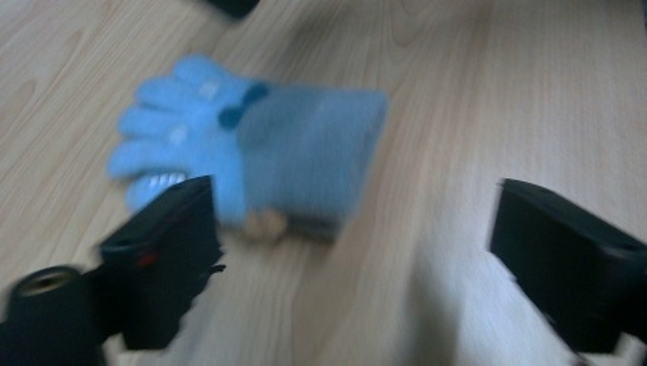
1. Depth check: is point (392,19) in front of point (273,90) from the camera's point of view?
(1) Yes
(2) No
2
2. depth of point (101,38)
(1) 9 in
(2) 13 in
1
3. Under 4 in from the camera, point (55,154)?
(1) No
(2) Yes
1
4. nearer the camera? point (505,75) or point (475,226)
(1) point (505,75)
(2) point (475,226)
2
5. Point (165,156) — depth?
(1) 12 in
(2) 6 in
2
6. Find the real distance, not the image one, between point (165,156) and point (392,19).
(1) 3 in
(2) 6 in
2
